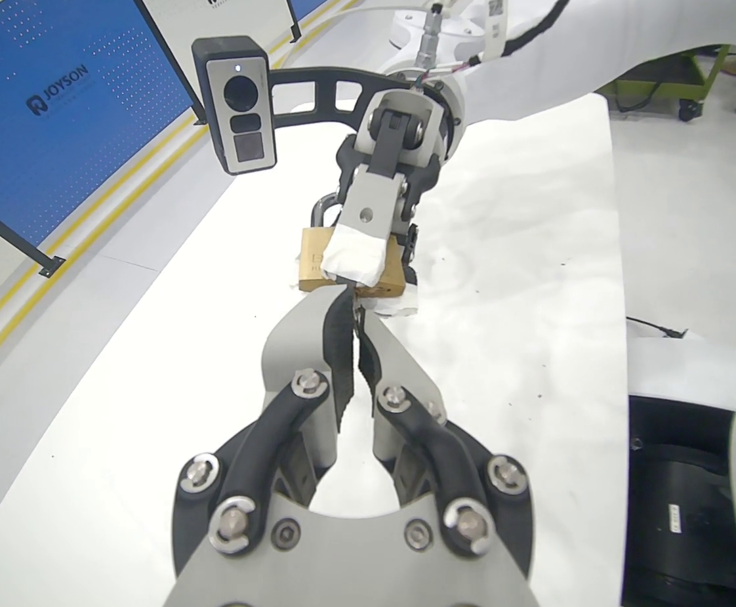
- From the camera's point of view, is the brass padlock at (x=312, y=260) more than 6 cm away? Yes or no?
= yes
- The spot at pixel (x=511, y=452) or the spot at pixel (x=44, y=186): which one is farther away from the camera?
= spot at pixel (x=44, y=186)
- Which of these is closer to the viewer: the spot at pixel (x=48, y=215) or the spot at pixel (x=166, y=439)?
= spot at pixel (x=166, y=439)
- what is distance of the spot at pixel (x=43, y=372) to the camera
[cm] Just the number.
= 123.6
